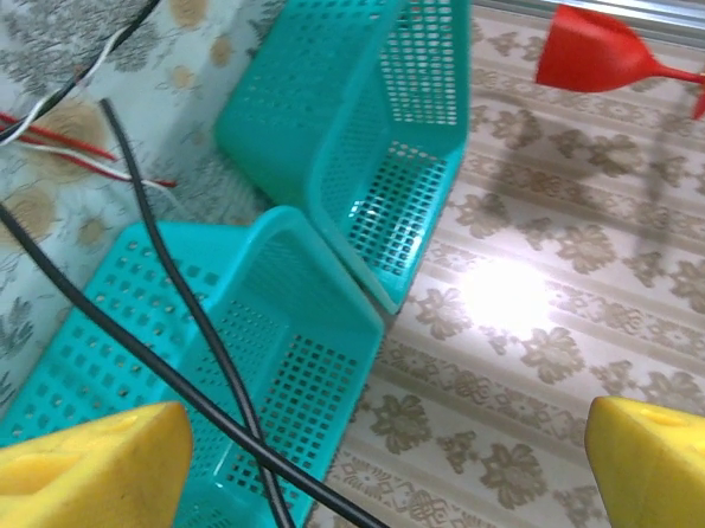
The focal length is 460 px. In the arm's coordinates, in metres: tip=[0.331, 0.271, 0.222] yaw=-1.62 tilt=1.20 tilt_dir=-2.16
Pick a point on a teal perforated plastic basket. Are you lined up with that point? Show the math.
Teal perforated plastic basket: pixel (344, 120)
Spot straight below the gripper: left of the picture
Gap right in the picture ≈ 0.158 m
Gap up in the picture ≈ -0.071 m
Picture right, in the arm's axes = (cos(yaw), sin(yaw)) = (cos(-1.62), sin(-1.62)) = (-0.049, -0.999)
Picture up, in the arm's axes = (-sin(yaw), cos(yaw)) = (0.999, -0.049)
Move = gap right × picture right + gap up × picture up = 0.158 × (-0.049, -0.999) + (-0.071) × (0.999, -0.049) = (-0.079, -0.154) m
Goal = tip + move = (0.331, 0.271) + (-0.079, -0.154) = (0.252, 0.117) m
Length of the move = √((-0.079)² + (-0.154)²) = 0.173 m
Lined up (within 0.02 m)? 0.173 ≥ 0.02, so no
